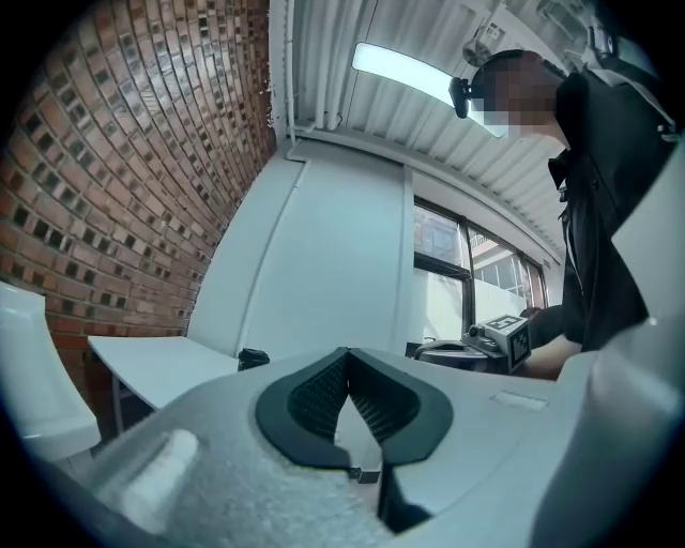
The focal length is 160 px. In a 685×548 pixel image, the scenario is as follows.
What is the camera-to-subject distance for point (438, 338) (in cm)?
133.3

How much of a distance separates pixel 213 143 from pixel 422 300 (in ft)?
6.33

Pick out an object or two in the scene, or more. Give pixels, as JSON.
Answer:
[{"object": "table", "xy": [160, 368]}]

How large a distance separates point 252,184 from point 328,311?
1.18m

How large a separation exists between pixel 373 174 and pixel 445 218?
113.7cm

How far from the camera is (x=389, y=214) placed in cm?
124.8

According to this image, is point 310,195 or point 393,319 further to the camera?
point 310,195

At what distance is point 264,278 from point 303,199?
65.8 cm

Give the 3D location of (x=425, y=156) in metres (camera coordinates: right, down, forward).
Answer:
(0.898, -1.249, 1.467)

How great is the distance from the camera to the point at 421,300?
142.6cm

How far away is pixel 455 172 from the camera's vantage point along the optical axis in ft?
4.91

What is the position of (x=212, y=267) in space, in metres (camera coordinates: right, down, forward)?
(-0.870, -0.015, 0.895)

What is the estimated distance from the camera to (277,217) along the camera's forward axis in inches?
42.49

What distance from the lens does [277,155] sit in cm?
128.8

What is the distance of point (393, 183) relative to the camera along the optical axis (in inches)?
54.49

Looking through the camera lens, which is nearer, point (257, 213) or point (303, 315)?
point (303, 315)

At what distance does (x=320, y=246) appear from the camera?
1.06 metres
